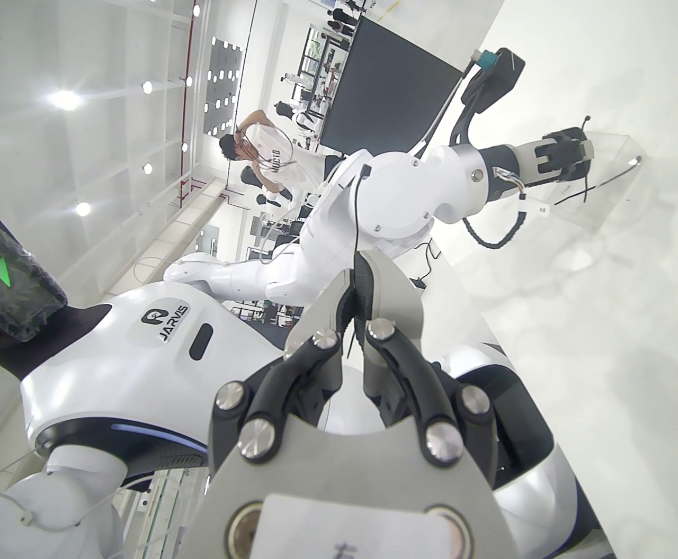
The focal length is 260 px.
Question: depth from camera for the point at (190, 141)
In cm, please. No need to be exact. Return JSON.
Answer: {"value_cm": 508}

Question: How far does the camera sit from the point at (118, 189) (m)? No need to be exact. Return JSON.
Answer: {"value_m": 3.64}

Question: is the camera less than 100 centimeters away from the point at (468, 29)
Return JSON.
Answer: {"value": false}

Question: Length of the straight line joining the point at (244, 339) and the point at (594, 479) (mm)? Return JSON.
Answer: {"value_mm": 493}

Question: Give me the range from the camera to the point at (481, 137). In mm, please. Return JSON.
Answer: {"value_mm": 513}

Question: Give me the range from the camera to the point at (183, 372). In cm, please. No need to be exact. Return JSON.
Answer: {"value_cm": 35}

